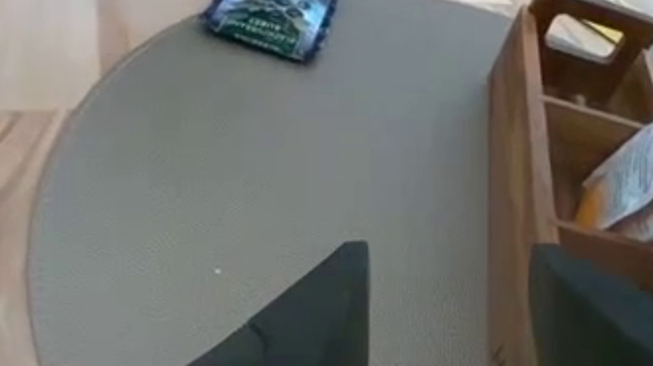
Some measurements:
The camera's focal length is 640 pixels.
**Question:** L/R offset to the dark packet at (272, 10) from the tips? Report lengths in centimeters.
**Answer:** left by 8.1 cm

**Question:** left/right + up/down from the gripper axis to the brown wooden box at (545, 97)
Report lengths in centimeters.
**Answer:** right by 5.5 cm / down by 2.0 cm

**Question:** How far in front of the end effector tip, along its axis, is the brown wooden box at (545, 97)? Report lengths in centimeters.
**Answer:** approximately 18.5 cm

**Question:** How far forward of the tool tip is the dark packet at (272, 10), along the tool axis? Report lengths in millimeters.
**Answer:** approximately 267 mm

